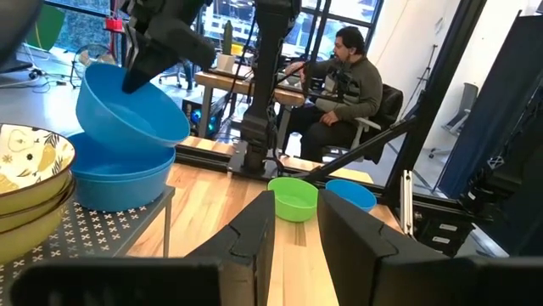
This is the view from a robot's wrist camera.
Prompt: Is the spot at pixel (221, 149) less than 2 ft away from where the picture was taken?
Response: No

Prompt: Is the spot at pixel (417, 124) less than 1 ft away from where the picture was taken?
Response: No

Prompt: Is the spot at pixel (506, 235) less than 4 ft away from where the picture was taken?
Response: No

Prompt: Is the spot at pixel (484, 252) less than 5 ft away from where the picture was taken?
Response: No

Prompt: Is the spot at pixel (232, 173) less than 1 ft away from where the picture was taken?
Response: No

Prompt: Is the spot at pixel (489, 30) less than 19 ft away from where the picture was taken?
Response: Yes

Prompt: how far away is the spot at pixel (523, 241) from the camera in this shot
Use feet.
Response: 6.0 ft or so.

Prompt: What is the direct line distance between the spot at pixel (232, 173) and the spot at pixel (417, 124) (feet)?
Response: Best guess: 1.5 ft.

